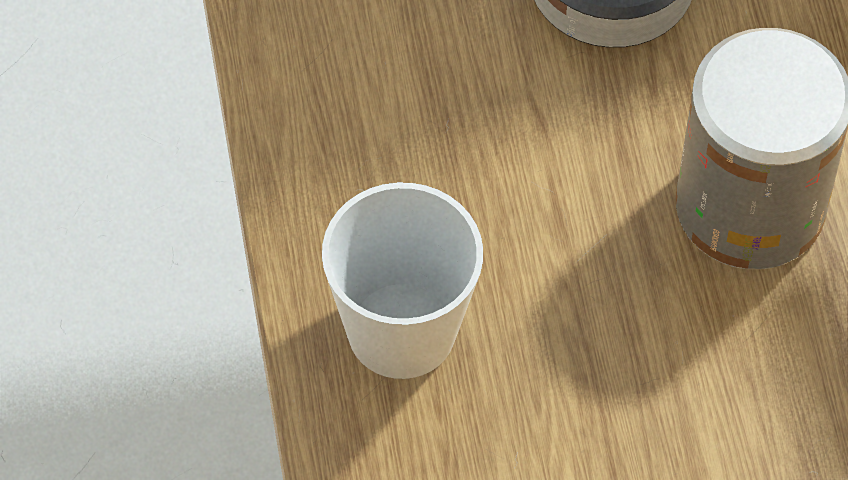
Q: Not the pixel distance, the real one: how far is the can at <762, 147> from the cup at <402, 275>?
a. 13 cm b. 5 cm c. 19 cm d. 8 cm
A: c. 19 cm
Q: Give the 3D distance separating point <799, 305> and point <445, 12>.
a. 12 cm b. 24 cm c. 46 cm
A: b. 24 cm
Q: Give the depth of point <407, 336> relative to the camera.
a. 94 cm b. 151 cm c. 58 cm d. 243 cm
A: b. 151 cm
